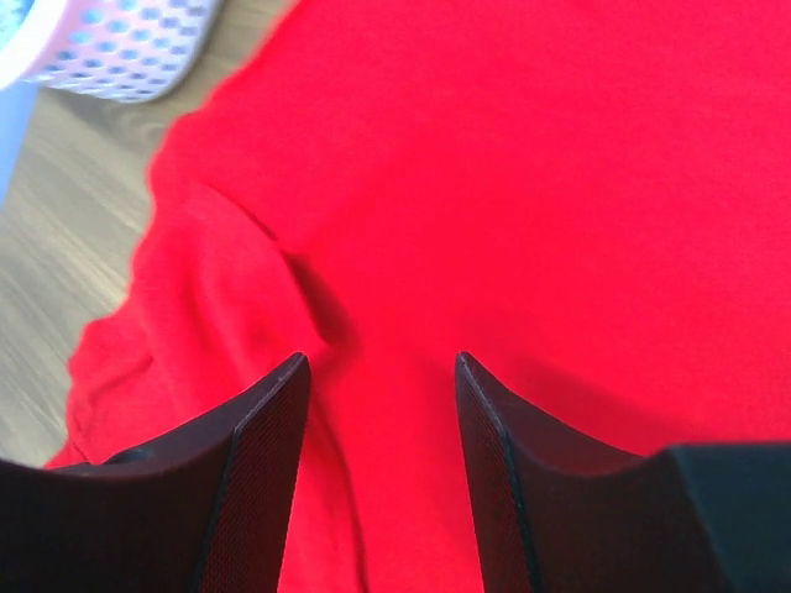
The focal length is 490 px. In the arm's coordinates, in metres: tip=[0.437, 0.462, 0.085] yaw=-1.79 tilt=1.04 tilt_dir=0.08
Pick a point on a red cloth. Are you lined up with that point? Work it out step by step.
Red cloth: at (514, 182)
Spot straight below the gripper: (450, 358)
Gap right in the image ~ 0.031 m
Gap up in the image ~ 0.069 m
Image right, in the arm's axes = (cos(yaw), sin(yaw)) = (cos(-1.79), sin(-1.79)) = (-0.217, -0.976)
Image up, in the arm's axes = (-sin(yaw), cos(yaw)) = (0.976, -0.217)
Move = gap right * image right + gap up * image up = 0.031 * (-0.217, -0.976) + 0.069 * (0.976, -0.217) = (0.061, -0.045) m
Goal = tip + move = (0.437, 0.462) + (0.061, -0.045) = (0.498, 0.417) m
Length of the move = sqrt(0.061**2 + (-0.045)**2) = 0.076 m
Lined up (within 0.02 m)? 0.076 >= 0.02, so no
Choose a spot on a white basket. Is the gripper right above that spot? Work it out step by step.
White basket: at (119, 50)
Spot straight below the gripper: (450, 358)
Gap right in the image ~ -0.150 m
Gap up in the image ~ 0.153 m
Image right, in the arm's axes = (cos(yaw), sin(yaw)) = (cos(-1.79), sin(-1.79)) = (-0.217, -0.976)
Image up, in the arm's axes = (-sin(yaw), cos(yaw)) = (0.976, -0.217)
Move = gap right * image right + gap up * image up = -0.150 * (-0.217, -0.976) + 0.153 * (0.976, -0.217) = (0.182, 0.113) m
Goal = tip + move = (0.437, 0.462) + (0.182, 0.113) = (0.619, 0.575) m
Length of the move = sqrt(0.182**2 + 0.113**2) = 0.214 m
Lined up (within 0.02 m)? 0.214 >= 0.02, so no
